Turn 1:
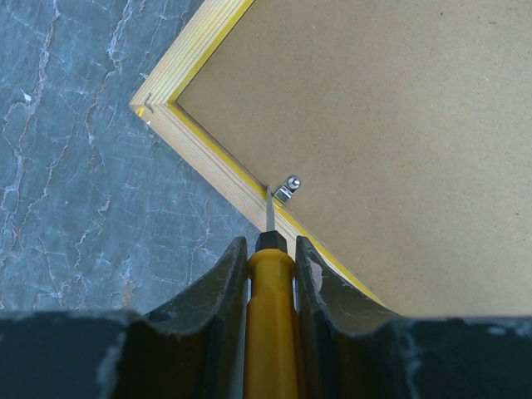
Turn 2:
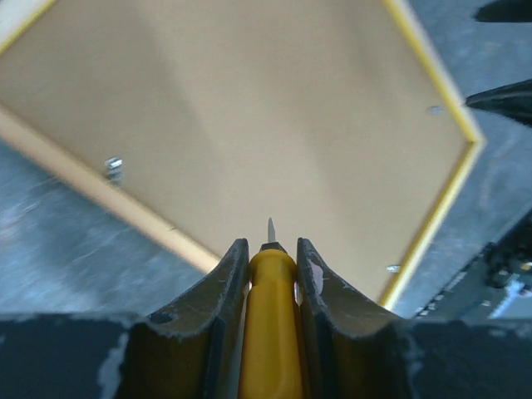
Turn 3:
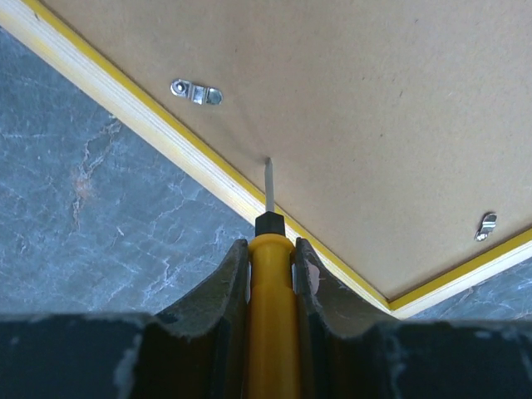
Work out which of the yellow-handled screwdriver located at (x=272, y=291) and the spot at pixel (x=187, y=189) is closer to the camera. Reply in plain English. The yellow-handled screwdriver located at (x=272, y=291) is nearer.
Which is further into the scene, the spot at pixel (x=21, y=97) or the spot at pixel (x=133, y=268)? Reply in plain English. The farther one is the spot at pixel (x=133, y=268).
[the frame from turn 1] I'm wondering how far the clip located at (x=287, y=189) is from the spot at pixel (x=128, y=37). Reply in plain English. About 12.0 centimeters apart.
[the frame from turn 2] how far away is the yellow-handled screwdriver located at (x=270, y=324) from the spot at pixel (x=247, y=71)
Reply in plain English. They're about 24.9 centimeters apart.
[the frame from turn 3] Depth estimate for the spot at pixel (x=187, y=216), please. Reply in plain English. That's 22.4 centimeters.
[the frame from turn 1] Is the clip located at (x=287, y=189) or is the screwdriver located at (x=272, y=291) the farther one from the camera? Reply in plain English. The clip, I'd say.
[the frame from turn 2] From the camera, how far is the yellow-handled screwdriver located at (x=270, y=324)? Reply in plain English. The yellow-handled screwdriver located at (x=270, y=324) sits about 9.6 centimeters away.
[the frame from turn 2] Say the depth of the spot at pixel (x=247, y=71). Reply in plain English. Looks like 30.2 centimeters.
